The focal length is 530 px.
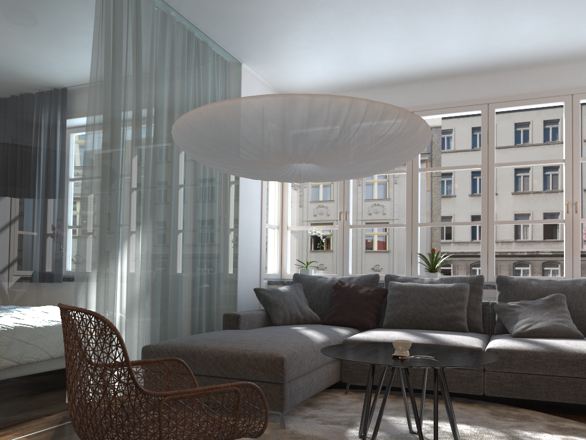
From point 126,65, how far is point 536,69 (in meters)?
3.55

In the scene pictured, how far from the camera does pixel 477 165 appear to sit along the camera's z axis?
4.97 metres

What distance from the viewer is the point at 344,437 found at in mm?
2632

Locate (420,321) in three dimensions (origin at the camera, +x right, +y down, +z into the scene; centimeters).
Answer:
(101, 80, 412)

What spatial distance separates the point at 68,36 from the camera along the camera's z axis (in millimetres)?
3045

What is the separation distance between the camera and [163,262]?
3741mm

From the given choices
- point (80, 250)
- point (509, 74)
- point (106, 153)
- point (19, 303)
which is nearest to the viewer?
point (19, 303)

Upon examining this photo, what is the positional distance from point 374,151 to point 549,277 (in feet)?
9.01

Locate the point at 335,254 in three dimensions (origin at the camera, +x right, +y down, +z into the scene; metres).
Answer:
(5.20, 4.30, 64.65)

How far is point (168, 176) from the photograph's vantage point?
3.84 metres

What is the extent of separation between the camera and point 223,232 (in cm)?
454

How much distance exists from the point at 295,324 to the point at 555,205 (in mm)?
55597

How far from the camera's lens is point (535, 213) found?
54378 millimetres

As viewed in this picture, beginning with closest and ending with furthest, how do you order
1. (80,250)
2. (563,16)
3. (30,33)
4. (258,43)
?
(30,33) → (80,250) → (563,16) → (258,43)

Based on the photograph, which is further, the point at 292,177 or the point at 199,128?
the point at 292,177

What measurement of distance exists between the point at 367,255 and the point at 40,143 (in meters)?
60.9

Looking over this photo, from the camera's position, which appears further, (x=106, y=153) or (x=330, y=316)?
(x=330, y=316)

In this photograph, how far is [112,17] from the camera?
338 cm

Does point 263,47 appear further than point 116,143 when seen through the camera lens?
Yes

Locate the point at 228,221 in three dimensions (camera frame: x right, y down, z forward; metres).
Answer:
(-0.56, 0.02, 4.62)

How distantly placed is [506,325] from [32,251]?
320cm

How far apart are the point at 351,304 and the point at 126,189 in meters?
2.05

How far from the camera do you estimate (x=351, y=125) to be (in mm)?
2491
